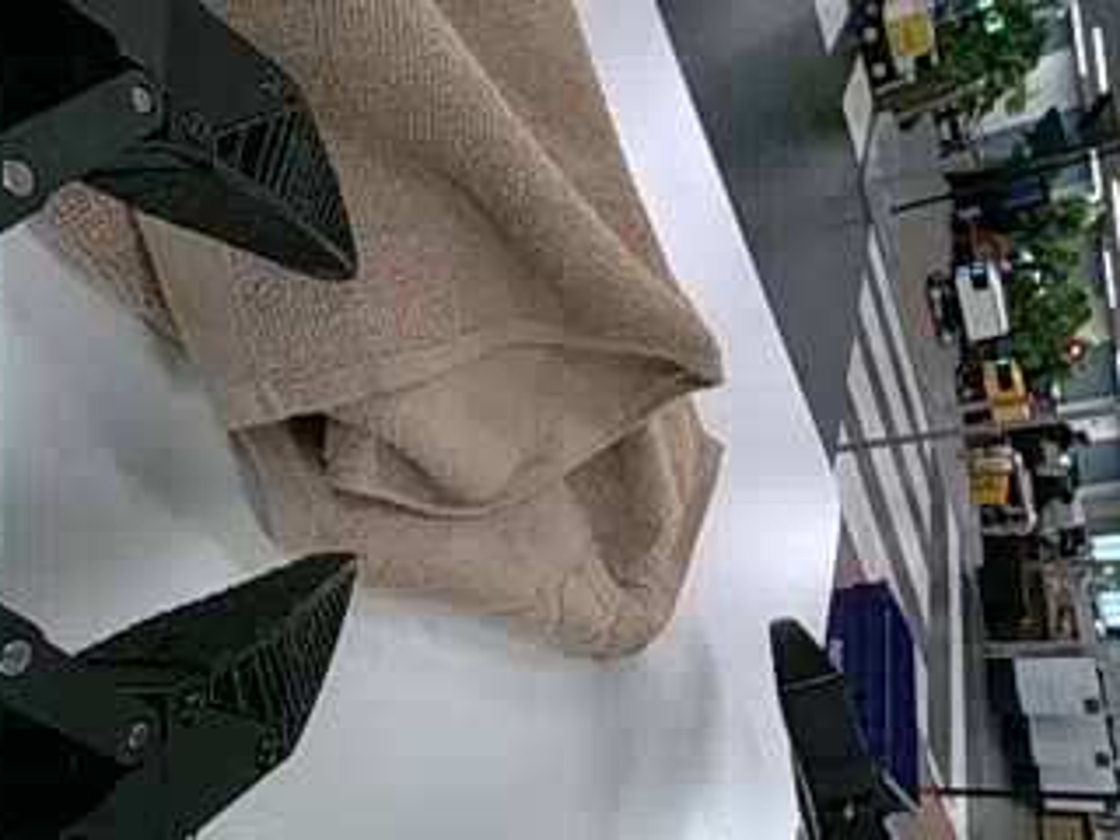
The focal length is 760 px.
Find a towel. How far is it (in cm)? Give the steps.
Pixel: (456, 411)
Endpoints: (245, 469), (629, 175)
Apparent size = √((629 − 245)² + (469 − 175)²) = 484 px
Physical size ≈ 16.2 cm
Depth = focal length × physical size / apparent size = 760 × 16.2 / 484 = 25.4 cm
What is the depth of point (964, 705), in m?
6.82
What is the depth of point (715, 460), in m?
0.49
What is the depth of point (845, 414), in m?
4.50
